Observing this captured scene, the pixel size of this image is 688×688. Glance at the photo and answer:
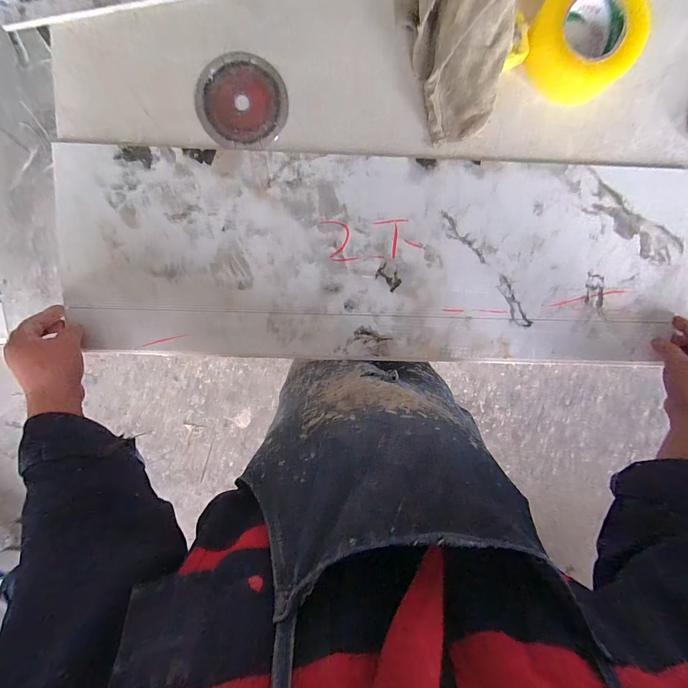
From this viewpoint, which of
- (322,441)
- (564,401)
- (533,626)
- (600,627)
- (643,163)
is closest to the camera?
(533,626)

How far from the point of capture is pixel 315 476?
29.6cm

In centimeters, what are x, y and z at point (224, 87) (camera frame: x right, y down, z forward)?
(-16.1, -34.7, 45.1)

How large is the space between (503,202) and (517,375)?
3.877ft

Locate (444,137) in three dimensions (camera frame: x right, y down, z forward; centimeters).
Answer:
(14.1, -28.7, 45.5)

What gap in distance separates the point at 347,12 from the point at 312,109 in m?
0.128

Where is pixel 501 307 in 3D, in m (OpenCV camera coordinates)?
(0.236, -0.054, 0.487)

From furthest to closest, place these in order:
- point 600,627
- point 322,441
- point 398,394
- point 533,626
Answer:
point 398,394 → point 322,441 → point 600,627 → point 533,626

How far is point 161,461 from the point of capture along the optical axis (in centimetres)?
150.2

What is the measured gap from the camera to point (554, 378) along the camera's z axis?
1449 millimetres

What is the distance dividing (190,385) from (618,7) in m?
1.559

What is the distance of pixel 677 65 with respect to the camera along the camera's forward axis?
17.69 inches

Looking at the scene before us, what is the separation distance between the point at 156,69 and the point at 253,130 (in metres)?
0.144

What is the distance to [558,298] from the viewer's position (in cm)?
48.4

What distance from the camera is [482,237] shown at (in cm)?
47.3

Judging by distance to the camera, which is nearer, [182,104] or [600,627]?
[600,627]

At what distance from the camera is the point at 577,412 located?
1.472 m

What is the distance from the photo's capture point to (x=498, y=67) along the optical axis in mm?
410

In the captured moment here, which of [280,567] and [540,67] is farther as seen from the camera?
[540,67]

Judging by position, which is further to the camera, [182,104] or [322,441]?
[182,104]

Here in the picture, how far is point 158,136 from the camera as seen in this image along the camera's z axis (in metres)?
0.456

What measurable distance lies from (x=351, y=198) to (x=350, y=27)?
0.221m

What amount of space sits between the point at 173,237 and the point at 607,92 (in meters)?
0.634
